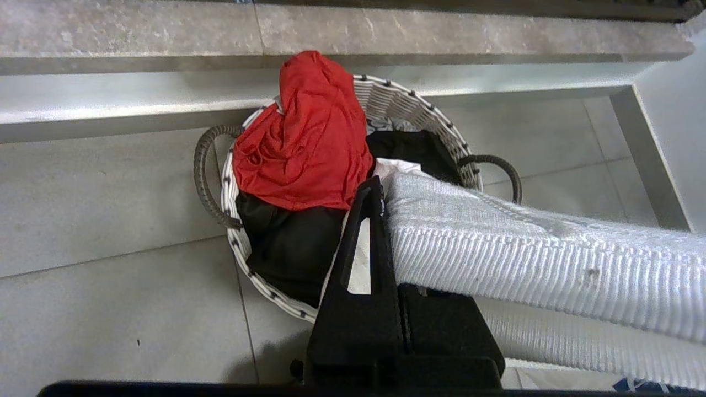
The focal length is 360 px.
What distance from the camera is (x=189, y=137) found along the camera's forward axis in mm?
736

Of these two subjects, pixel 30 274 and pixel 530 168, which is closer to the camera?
pixel 30 274

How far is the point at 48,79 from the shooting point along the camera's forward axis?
52.3 cm

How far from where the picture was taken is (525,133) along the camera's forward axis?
1.064 meters

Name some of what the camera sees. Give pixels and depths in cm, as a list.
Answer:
- red cloth (309,137): 45.7 cm
- laundry basket (408,108): 58.6 cm
- black garment (292,248): 45.0 cm

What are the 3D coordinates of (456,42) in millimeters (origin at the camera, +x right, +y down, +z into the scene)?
(200, -312, 699)

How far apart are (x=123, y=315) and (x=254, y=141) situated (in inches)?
16.58

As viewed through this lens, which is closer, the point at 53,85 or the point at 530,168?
the point at 53,85

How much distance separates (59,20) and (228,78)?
0.229 m

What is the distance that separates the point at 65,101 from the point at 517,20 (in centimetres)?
87.3

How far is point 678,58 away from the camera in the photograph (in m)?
1.015

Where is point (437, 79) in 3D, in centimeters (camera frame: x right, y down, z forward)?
(18.8, -27.6, 80.3)

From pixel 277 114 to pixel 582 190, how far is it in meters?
1.011

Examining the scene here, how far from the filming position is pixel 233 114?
738 millimetres

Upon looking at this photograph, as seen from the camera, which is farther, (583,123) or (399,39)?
(583,123)

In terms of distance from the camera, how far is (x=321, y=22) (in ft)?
1.996

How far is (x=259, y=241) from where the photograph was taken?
0.461m

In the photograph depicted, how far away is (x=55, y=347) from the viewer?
58.4cm
